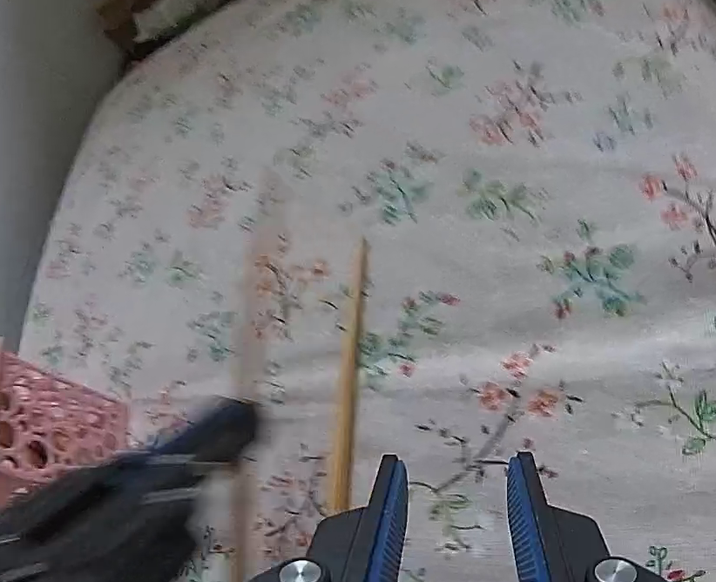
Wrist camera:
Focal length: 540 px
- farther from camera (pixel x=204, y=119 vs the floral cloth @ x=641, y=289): pixel x=204, y=119
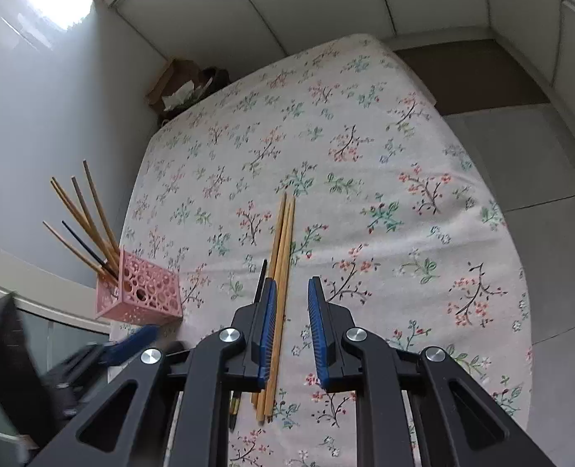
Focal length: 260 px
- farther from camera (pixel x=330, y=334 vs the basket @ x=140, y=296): basket @ x=140, y=296
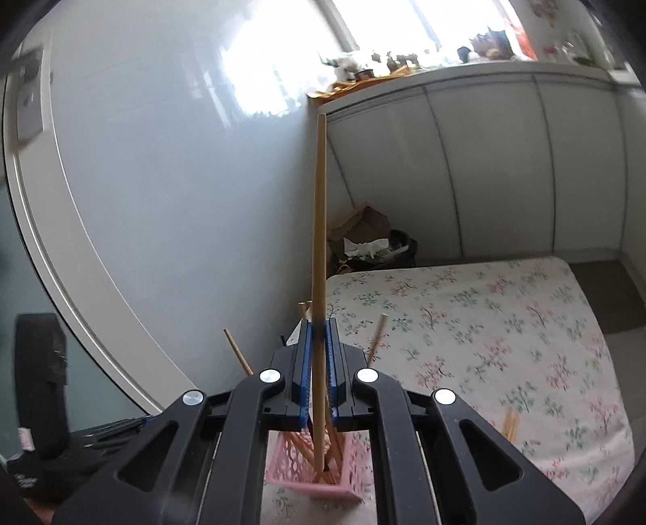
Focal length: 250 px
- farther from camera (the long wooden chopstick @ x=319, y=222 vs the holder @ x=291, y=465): holder
